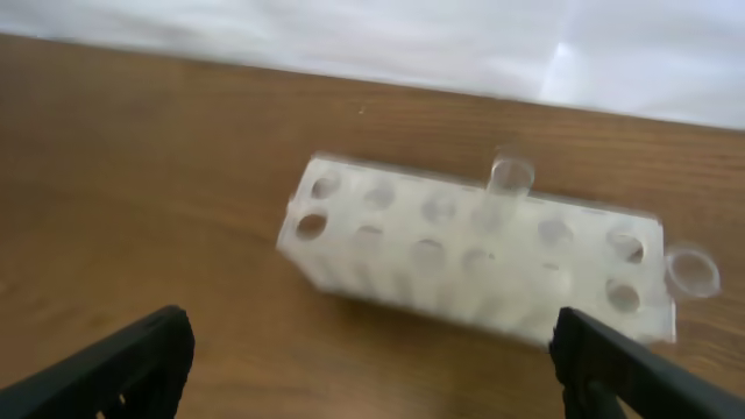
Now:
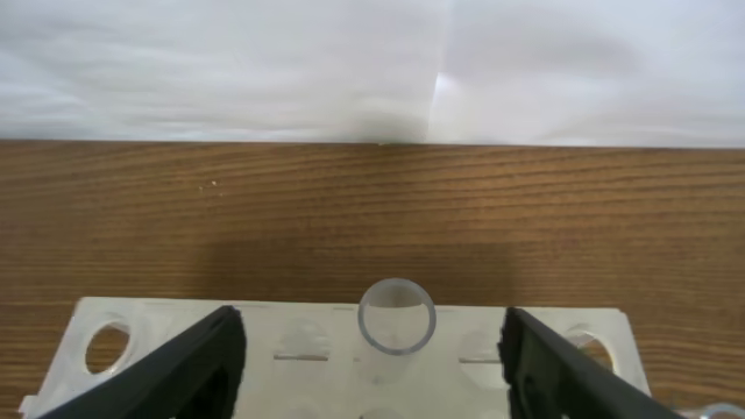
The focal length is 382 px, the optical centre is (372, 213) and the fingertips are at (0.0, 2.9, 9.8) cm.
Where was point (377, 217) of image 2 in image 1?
[484, 154]
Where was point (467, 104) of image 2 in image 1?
[579, 72]
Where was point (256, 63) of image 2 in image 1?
[412, 22]
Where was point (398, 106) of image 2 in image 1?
[519, 68]
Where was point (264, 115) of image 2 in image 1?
[407, 64]
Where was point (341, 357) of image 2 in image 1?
[463, 214]
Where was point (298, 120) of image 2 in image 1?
[433, 71]
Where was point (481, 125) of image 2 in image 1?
[589, 92]
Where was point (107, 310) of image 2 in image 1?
[325, 168]
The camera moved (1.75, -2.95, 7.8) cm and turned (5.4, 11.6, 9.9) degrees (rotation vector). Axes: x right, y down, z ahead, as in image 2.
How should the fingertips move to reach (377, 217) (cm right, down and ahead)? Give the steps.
In image 1: (484, 154)
Lens distortion: small
Without the rotation = (484, 154) rotated by (-5.4, -11.6, -9.9) degrees = (395, 181)
Disparity in y = 181 - 217 = -36 px
Pixels from centre = 181 - 213 = -32 px
Depth = (focal length * move down - pixels from centre * move ahead) / disparity = (382 * (-2.95) - (-32) * 7.8) / (-36) = (-1126.9 - (-249.6)) / (-36) = -877.3 / (-36) = 24.4 cm
Right of the camera = (x - centre x) * depth / focal length = (377 - 372) * 24.4 / 382 = 0.3 cm
Down from the camera = (y - centre y) * depth / focal length = (217 - 213) * 24.4 / 382 = 0.3 cm
Offset = (right, down, depth) - fingertips = (0.3, 0.3, 24.4) - (0.0, 2.9, 9.8) = (0.3, -2.6, 14.6) cm
Between the fingers? no
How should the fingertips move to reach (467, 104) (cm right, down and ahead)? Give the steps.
In image 1: (579, 72)
Lens distortion: small
Without the rotation = (579, 72) rotated by (-5.4, -11.6, -9.9) degrees = (463, 97)
Disparity in y = 97 - 104 = -7 px, too small to triangulate
Depth by eye: about 24.8 cm
Right of the camera = (x - centre x) * depth / focal length = (467 - 372) * 24.8 / 382 = 6.2 cm
Down from the camera = (y - centre y) * depth / focal length = (104 - 213) * 24.8 / 382 = -7.1 cm
Offset = (right, down, depth) - fingertips = (6.2, -7.1, 24.8) - (0.0, 2.9, 9.8) = (6.2, -10.0, 15.0) cm
Between the fingers? no
